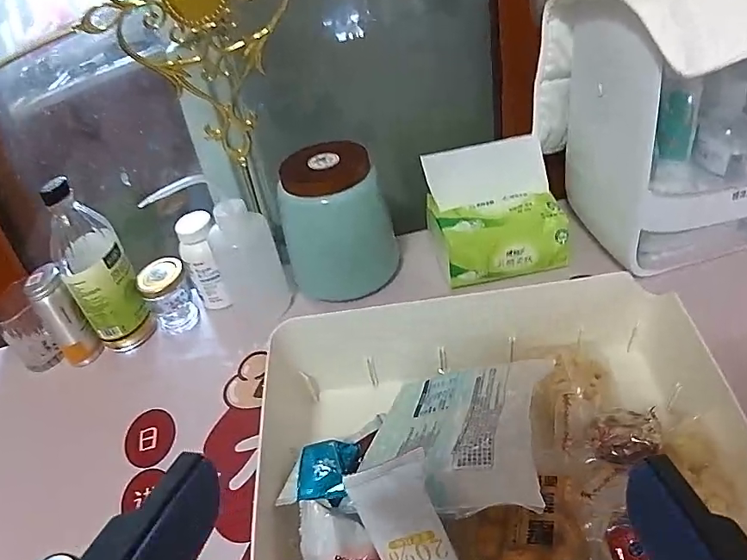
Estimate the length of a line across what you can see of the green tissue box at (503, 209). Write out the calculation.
True span ~ 13.4 cm
Edges: (428, 224), (555, 199)
Apparent span = sqrt((555 - 428)**2 + (224 - 199)**2) = 129 px
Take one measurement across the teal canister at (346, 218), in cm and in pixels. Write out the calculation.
True span ~ 10.3 cm
Edges: (284, 234), (388, 208)
Apparent span = sqrt((388 - 284)**2 + (234 - 208)**2) = 107 px
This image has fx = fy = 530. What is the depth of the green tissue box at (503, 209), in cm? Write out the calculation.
Distance from the camera = focal length * true span / apparent span = 530 * 13.4 / 129 = 55.1 cm
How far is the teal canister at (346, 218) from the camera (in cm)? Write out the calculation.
Distance from the camera = focal length * true span / apparent span = 530 * 10.3 / 107 = 51.0 cm
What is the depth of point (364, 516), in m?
0.29
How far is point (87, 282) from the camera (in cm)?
44.9
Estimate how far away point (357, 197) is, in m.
0.47
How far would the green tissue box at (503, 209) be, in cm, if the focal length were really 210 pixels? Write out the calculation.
Distance from the camera = focal length * true span / apparent span = 210 * 13.4 / 129 = 21.8 cm
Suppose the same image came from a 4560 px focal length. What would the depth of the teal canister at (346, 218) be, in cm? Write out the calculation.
Distance from the camera = focal length * true span / apparent span = 4560 * 10.3 / 107 = 439.0 cm
